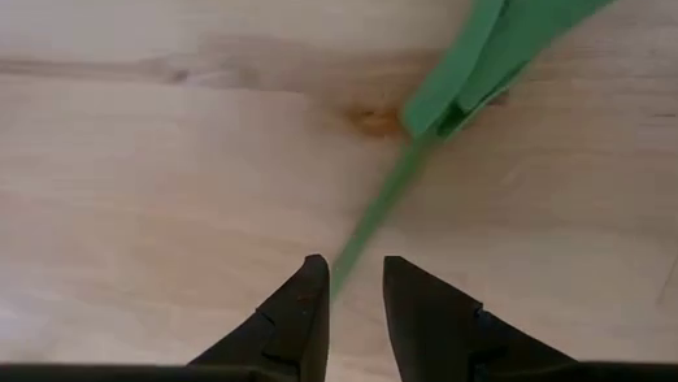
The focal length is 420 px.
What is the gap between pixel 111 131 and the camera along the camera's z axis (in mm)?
145

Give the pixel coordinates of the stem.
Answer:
(381, 199)

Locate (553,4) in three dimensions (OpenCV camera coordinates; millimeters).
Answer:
(45, -39, 90)

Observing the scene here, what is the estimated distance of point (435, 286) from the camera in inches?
3.28

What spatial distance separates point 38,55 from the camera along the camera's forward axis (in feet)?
0.470

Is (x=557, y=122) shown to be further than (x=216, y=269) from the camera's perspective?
No

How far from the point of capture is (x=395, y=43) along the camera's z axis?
10.5 centimetres

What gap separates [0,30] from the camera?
145 mm

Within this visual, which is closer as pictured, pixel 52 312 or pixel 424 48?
pixel 424 48

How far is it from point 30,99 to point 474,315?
169 millimetres

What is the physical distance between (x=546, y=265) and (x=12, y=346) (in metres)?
0.274

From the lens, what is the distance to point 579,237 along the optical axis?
108 mm

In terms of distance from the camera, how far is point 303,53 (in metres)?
0.114

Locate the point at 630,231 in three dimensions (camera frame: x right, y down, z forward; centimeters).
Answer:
(7.1, 1.0, 10.4)

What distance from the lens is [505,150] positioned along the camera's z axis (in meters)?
0.106

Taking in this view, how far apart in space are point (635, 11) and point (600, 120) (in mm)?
23

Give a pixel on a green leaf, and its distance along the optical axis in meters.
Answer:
[517, 24], 0.093 meters

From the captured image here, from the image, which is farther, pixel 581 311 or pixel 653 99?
pixel 581 311

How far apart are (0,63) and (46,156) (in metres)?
0.036
